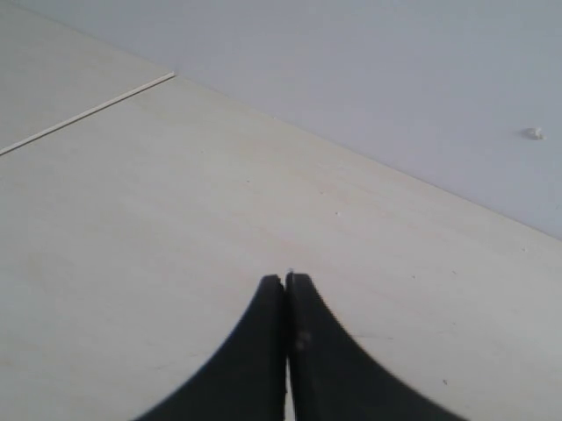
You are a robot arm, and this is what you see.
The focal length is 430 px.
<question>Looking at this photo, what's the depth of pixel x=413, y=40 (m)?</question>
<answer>0.540 m</answer>
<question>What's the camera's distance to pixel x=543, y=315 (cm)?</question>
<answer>47.2 cm</answer>
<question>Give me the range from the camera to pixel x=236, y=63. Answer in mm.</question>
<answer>637 mm</answer>
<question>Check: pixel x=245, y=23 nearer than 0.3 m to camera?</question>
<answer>nope</answer>
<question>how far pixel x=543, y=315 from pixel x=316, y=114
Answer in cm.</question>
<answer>37.7 cm</answer>
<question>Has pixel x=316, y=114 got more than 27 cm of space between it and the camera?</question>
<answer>yep</answer>
